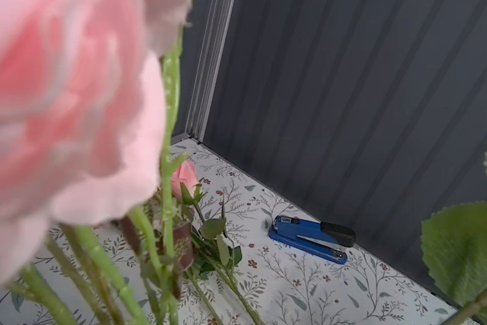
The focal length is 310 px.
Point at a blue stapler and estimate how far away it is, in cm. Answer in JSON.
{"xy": [293, 231], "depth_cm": 57.8}
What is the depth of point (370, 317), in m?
0.504
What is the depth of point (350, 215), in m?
0.704
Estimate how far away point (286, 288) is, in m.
0.503
